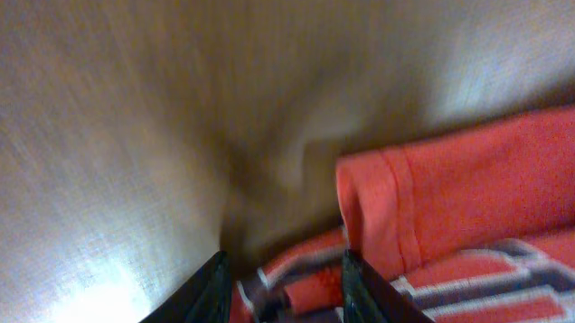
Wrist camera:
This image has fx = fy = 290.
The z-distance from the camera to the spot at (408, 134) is 3.9 inches.
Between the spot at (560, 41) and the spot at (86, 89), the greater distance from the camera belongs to the spot at (560, 41).
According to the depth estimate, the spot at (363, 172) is 3.7 inches from the camera.
